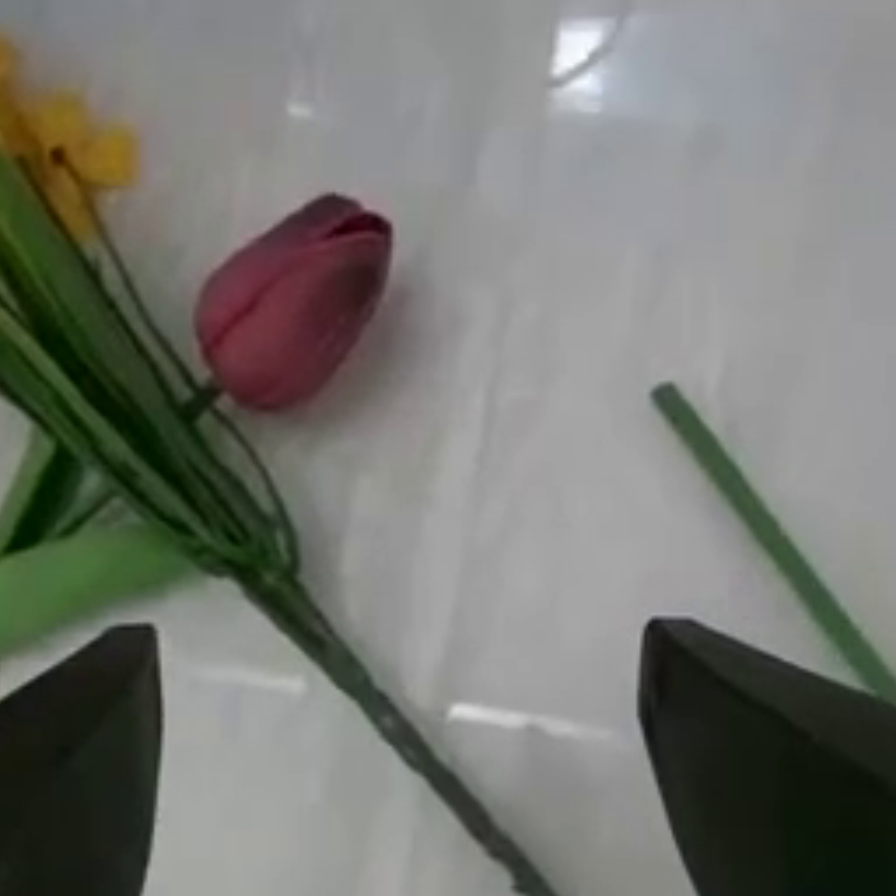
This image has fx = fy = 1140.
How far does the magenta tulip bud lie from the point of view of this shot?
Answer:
It's roughly 22.6cm from the lens.
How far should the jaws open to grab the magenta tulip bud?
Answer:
About 2.9cm, judging by the image.
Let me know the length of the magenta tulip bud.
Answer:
Somewhere around 4.8cm.
